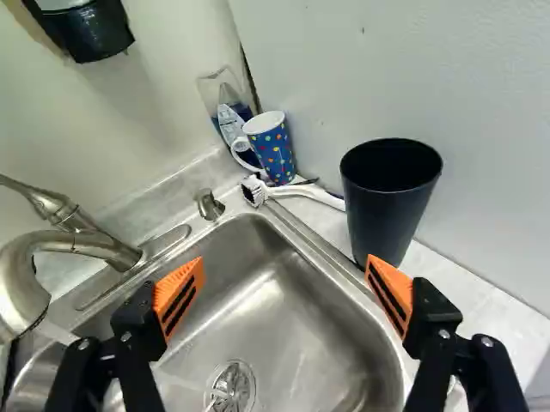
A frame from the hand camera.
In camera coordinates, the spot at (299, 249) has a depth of 36 cm.
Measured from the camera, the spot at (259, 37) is 34 cm away.
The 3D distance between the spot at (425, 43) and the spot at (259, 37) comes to 28 cm.
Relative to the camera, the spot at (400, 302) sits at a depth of 13 cm.
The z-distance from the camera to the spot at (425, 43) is 17 cm.
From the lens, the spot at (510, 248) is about 21 cm away.
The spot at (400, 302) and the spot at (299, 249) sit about 24 cm from each other.
